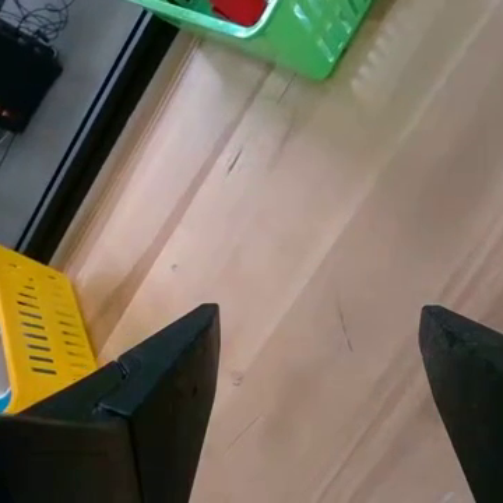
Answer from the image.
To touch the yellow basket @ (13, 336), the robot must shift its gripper 14.1 cm left, 5.7 cm down and 9.6 cm forward.
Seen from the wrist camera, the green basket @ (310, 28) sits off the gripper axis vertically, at 7.9 cm up.
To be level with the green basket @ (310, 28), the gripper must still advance 9.9 cm.
